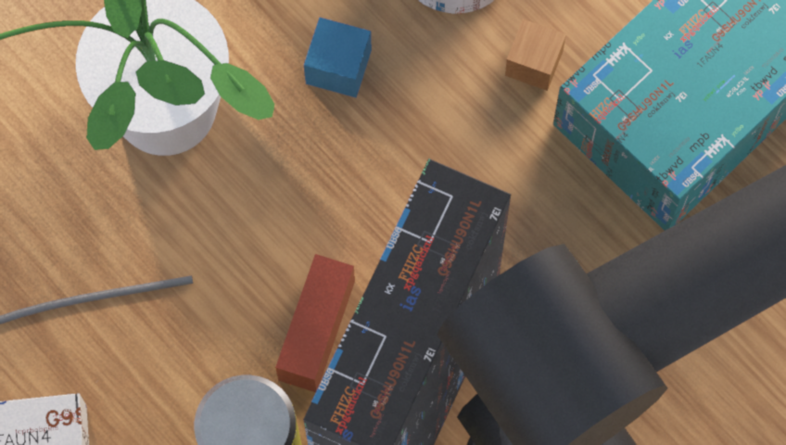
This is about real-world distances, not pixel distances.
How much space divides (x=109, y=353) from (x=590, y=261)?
347 mm

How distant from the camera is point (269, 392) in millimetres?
1493

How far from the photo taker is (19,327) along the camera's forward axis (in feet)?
5.36

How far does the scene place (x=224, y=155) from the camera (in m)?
1.67

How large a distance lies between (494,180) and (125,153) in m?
0.27

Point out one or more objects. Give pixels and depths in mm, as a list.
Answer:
- block (535,55): 1656 mm

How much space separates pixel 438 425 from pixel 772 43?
0.35 metres

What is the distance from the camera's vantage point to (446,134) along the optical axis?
1674 mm

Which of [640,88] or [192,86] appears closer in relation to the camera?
[192,86]

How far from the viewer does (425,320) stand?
52.74 inches

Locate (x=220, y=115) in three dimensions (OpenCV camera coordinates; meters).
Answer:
(-0.126, -0.078, 1.679)

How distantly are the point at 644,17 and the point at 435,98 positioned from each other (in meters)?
0.17

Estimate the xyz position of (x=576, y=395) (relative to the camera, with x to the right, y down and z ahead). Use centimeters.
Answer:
(9.3, 8.7, 116.7)

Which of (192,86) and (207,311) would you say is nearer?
(192,86)

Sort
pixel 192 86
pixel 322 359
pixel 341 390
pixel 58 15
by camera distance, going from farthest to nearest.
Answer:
pixel 58 15 > pixel 322 359 > pixel 192 86 > pixel 341 390

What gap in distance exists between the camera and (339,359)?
133.3 centimetres

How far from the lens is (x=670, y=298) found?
1207 mm

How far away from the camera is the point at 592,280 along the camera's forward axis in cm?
121.3
